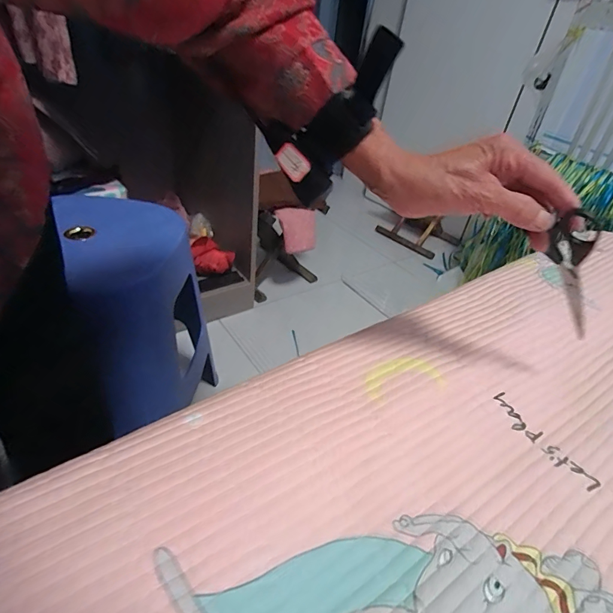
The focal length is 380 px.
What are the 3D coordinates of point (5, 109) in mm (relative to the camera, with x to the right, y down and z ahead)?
(-258, -169, 327)

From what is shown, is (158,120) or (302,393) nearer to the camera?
(302,393)

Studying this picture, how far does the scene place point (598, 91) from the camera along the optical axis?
3.422 ft

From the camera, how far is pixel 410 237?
177.5 cm

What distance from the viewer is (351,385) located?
365mm

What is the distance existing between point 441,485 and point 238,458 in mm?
160

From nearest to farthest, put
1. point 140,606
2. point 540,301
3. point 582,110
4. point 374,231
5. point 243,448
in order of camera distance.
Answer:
point 140,606
point 243,448
point 540,301
point 582,110
point 374,231

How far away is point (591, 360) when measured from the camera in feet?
1.474

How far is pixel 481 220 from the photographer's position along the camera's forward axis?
129.6 cm

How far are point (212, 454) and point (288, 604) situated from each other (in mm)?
109

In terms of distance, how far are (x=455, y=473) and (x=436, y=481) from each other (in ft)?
0.067

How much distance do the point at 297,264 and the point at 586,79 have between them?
101.3 centimetres

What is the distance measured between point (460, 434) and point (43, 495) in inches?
12.76

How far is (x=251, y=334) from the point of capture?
1.169 m

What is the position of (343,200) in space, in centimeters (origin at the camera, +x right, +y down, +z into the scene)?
(20.5, -58.2, 209.8)

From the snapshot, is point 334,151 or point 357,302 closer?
point 334,151

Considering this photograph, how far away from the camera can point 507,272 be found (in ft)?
1.891

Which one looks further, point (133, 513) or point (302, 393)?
point (302, 393)

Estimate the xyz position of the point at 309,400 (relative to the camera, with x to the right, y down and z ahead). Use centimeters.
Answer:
(0.2, 8.4, 34.4)

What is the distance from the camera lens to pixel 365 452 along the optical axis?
30.9 centimetres

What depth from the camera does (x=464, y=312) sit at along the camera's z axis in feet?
1.585

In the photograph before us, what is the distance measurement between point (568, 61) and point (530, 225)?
3.814ft

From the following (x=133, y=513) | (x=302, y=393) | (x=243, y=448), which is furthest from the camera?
(x=302, y=393)
